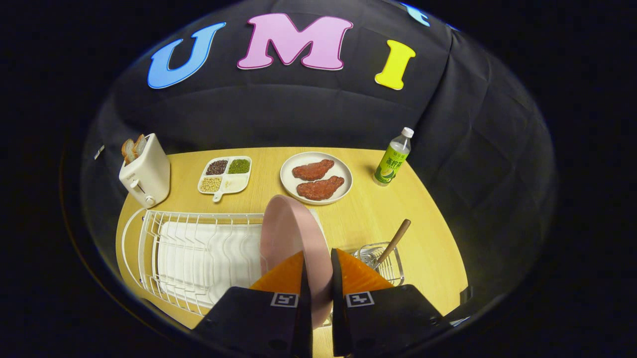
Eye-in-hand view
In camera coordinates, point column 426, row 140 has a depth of 74.6 cm.
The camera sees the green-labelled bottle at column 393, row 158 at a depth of 41.7 cm.
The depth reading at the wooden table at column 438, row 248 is 33.9 cm.
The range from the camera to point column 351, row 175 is 45.7 cm.
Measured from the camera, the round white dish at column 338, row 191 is 43.5 cm away.
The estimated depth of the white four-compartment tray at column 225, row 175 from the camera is 42.3 cm.
